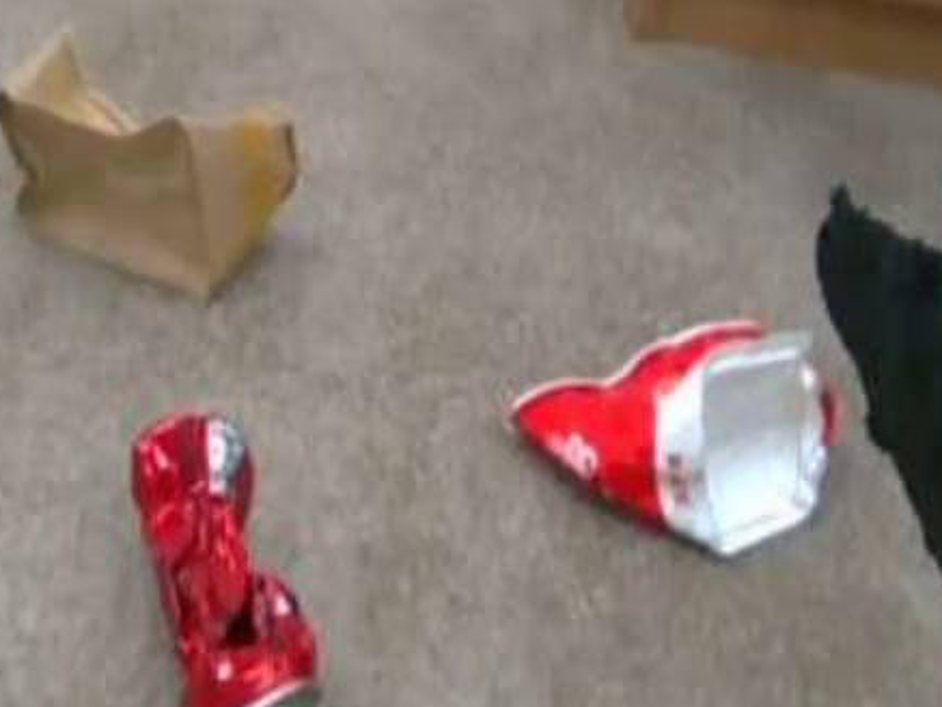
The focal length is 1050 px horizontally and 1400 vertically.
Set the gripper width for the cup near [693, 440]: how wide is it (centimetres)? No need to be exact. Best guess: 13 centimetres.
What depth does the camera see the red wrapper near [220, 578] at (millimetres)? That's 414 millimetres.
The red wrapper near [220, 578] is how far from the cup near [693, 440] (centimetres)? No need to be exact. Around 23 centimetres.
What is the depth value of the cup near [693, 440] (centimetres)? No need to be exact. It's roughly 50 centimetres from the lens.
